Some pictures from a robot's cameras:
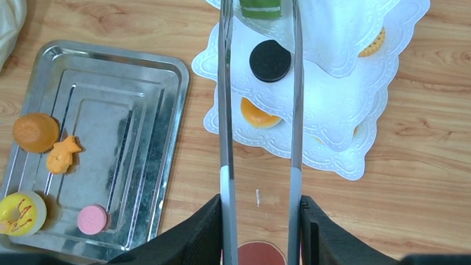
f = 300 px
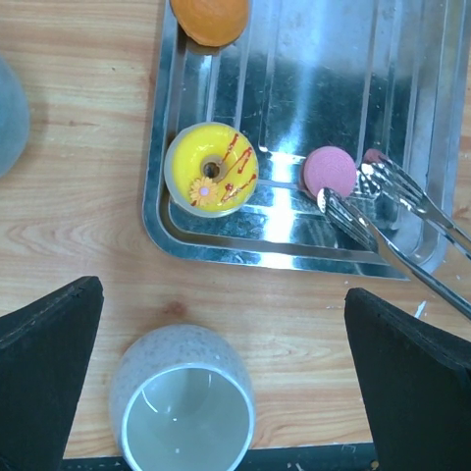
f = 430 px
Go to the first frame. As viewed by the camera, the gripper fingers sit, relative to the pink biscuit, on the right.
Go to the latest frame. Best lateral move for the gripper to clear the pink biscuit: left.
